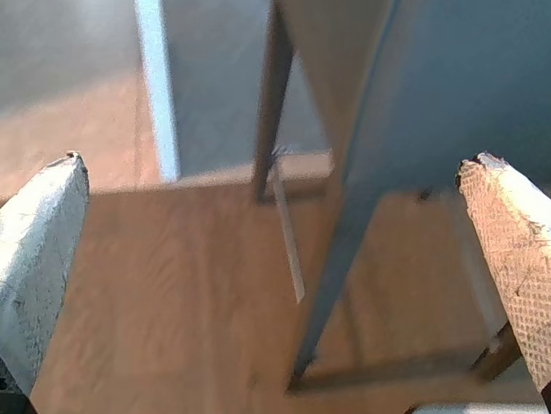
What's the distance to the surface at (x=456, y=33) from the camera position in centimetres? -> 30.0
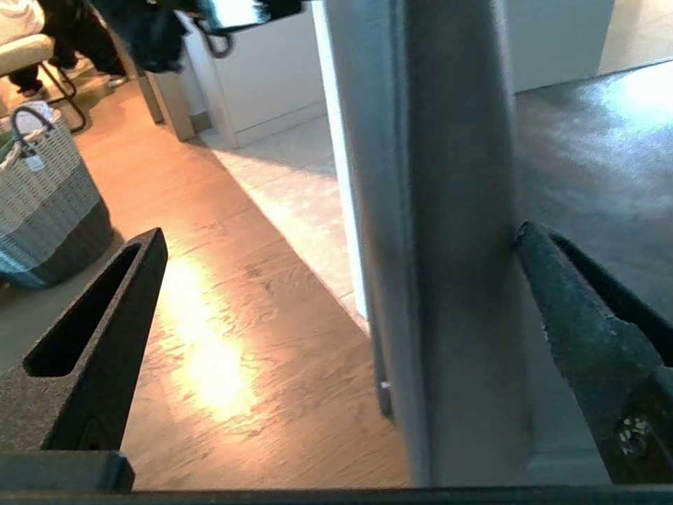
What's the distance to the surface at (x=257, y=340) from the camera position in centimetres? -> 99.2
